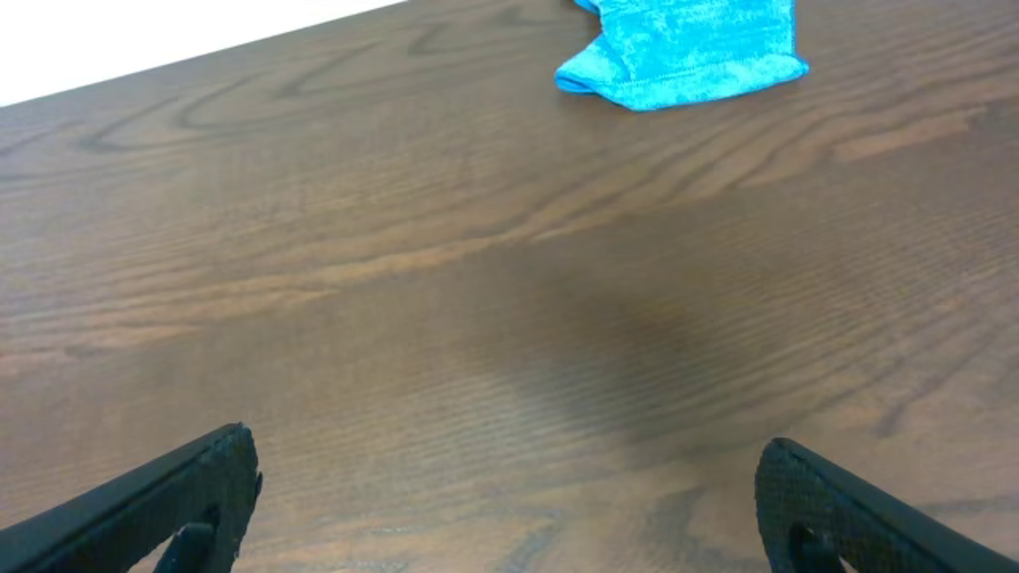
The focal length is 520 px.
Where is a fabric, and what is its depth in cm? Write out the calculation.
Location: (680, 53)
Endpoints: (578, 55), (795, 55)
Size in pixels = 795 - 578 = 217 px
Physical size ≈ 17.0 cm
Depth = focal length * physical size / size in pixels = 520 * 17.0 / 217 = 40.7 cm
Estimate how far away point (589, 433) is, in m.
0.293
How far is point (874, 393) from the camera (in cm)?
28.3
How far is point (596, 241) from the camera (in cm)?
35.9
